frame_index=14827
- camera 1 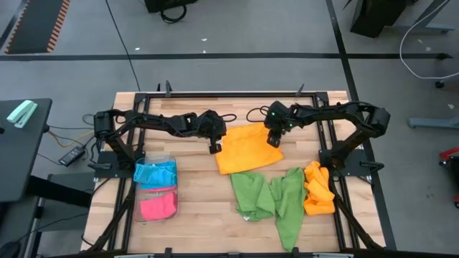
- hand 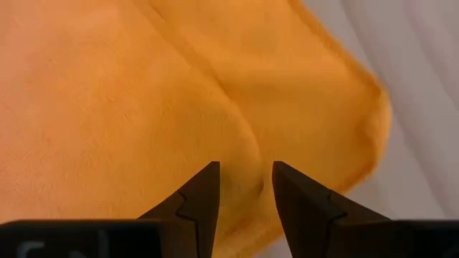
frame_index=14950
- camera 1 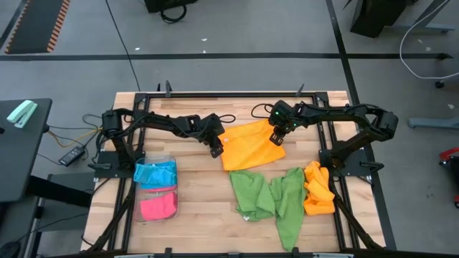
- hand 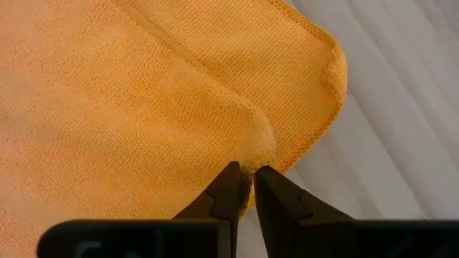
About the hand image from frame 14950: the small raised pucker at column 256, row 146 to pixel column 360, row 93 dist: 7.1 cm
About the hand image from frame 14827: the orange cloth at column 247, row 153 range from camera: 11.6 cm
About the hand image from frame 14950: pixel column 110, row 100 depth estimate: 12.9 cm
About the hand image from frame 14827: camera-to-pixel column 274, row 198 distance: 11.5 cm
